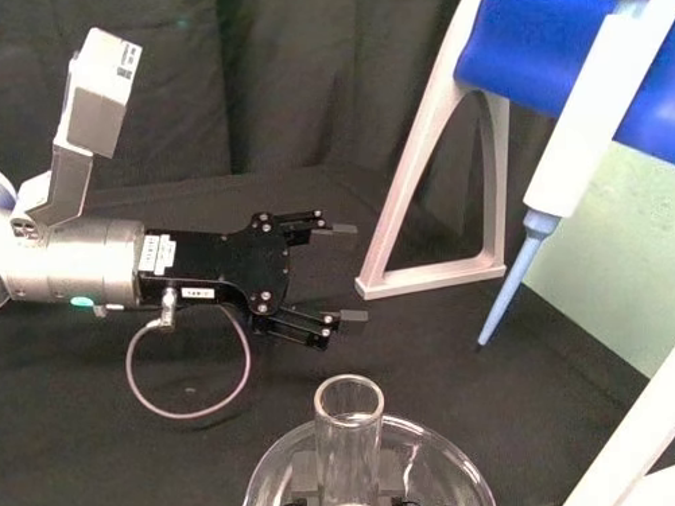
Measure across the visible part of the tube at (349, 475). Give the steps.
Physical span ≈ 1.7 cm
Opposite edges: (318, 475), (377, 475)
Apparent span = 377 - 318 = 59 px
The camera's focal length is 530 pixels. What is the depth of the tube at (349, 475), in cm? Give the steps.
Depth = focal length × physical span / apparent span = 530 × 1.7 / 59 = 15.3 cm
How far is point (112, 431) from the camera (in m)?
0.374
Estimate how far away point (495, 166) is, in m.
0.486
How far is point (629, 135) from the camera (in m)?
0.285
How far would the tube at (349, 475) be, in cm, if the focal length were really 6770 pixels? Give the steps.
Depth = focal length × physical span / apparent span = 6770 × 1.7 / 59 = 195.1 cm
